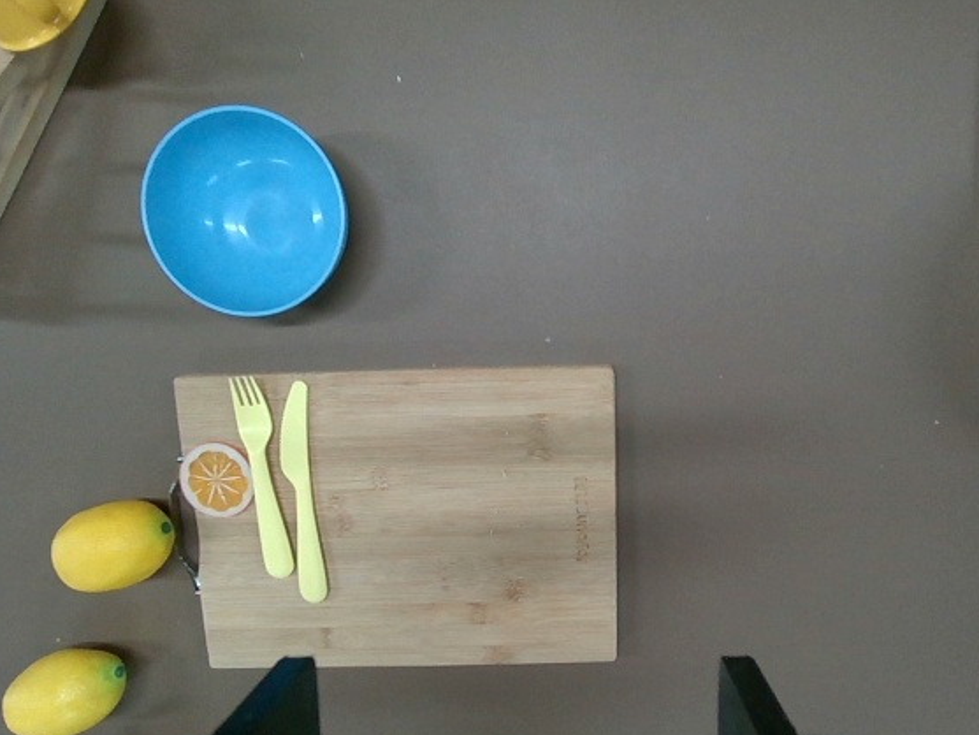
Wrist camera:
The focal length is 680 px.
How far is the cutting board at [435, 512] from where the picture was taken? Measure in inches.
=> Somewhere near 20.6 inches.
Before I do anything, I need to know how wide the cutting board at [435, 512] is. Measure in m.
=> That'd be about 0.325 meters.
